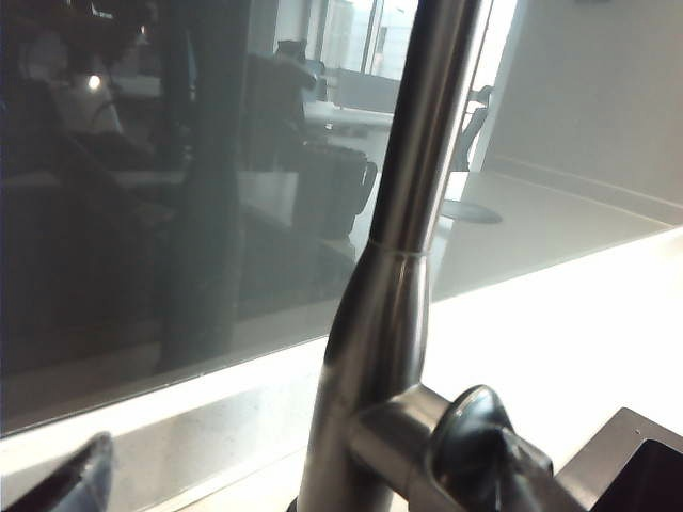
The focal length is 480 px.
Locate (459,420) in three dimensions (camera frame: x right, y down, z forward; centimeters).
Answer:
(2.1, 3.1, 9.3)

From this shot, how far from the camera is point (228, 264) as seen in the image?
0.763ft

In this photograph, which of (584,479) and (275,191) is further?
(584,479)

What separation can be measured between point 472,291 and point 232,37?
0.896 ft

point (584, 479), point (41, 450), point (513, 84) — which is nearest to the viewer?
point (41, 450)

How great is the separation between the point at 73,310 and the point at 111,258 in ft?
0.082

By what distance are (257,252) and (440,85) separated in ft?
0.415

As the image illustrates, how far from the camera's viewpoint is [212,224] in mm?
220

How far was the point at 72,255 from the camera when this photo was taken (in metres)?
0.185

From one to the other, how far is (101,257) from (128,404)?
0.064m

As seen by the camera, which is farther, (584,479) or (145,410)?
(584,479)

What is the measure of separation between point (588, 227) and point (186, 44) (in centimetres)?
48.1

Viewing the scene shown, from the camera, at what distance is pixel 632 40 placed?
17.97 inches

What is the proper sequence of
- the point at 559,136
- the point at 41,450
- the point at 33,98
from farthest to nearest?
the point at 559,136
the point at 41,450
the point at 33,98

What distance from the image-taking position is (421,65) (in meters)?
0.153

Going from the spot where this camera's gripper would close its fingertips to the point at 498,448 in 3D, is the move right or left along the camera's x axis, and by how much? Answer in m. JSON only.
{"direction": "right", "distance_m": 0.039}

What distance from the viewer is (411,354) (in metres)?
0.180

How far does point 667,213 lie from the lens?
29.29 inches

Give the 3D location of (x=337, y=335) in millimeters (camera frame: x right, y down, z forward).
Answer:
(-5, 30, 187)

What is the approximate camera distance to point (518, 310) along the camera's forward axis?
0.443 m

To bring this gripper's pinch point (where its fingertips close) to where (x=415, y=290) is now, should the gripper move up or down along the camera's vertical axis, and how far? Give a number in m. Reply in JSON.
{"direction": "up", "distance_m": 0.026}

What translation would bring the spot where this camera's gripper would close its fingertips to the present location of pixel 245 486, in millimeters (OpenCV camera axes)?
(-42, 74, 143)

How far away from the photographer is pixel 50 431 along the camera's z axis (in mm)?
186

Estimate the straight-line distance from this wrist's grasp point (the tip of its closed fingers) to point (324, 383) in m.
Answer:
0.098

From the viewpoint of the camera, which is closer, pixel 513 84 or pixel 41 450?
pixel 41 450

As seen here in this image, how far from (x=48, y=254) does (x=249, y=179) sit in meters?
0.086

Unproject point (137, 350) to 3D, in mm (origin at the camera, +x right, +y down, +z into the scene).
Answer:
(-95, 41, 216)
